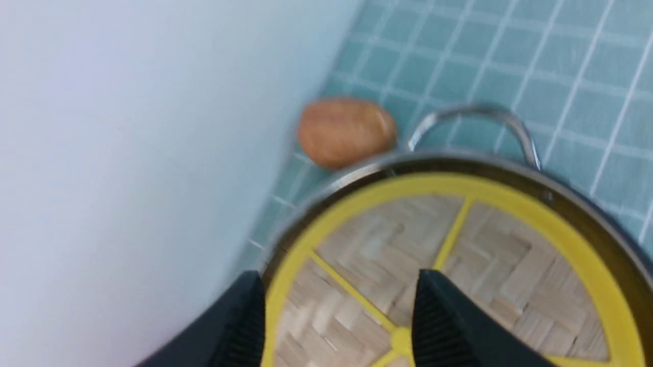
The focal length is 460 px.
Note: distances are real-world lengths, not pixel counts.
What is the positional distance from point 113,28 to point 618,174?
343 millimetres

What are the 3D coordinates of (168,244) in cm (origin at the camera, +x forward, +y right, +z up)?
(36.1, -12.5, -4.4)

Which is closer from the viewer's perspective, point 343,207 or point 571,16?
point 343,207

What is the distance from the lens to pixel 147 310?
364mm

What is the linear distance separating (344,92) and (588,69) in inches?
7.90

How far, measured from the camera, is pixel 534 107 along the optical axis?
36.7cm

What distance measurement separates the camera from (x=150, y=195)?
1.075ft

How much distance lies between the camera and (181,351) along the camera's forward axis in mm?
78

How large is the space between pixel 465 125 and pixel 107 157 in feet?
0.88

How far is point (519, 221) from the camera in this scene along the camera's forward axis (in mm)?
261

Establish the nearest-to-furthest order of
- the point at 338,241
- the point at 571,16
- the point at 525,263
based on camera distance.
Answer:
1. the point at 525,263
2. the point at 338,241
3. the point at 571,16

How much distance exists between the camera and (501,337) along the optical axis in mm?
83

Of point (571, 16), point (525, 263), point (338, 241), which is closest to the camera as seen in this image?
point (525, 263)

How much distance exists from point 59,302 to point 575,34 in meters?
0.43

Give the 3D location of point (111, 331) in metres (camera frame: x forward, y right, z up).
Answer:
(0.340, -0.159, -0.105)

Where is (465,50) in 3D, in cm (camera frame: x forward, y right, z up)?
(40.7, 12.1, 12.3)

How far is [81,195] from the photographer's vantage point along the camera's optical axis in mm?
279

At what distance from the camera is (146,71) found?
0.29 m

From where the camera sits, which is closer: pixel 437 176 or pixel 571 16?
pixel 437 176

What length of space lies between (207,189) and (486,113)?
223 mm

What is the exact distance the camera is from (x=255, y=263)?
1.365ft

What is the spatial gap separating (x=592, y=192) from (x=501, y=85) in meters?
0.11

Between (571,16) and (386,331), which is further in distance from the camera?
(571,16)
